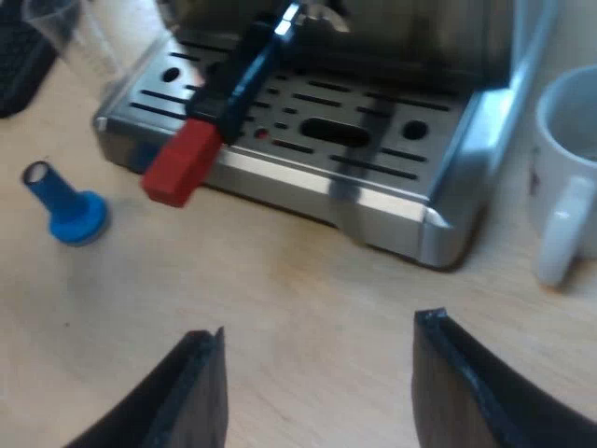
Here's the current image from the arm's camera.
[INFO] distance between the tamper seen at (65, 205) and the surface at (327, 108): 0.226 m
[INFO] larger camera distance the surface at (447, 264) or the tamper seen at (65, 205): the tamper seen at (65, 205)
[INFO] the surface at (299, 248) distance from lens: 0.441 m
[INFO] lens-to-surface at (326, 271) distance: 0.425 m
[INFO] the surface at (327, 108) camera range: 0.435 m
